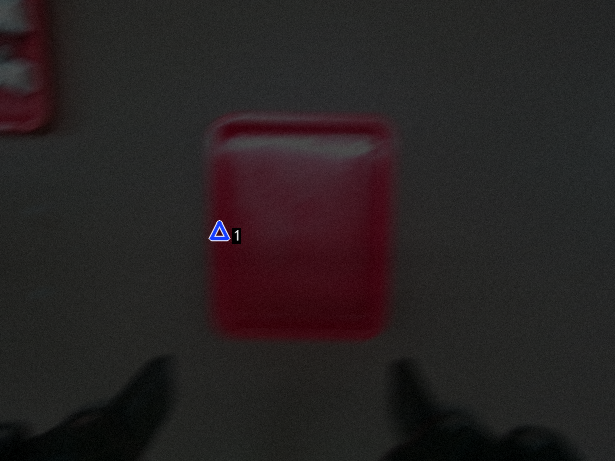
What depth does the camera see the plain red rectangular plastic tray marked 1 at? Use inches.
21.4 inches.
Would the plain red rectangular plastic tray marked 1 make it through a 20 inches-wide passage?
Yes.
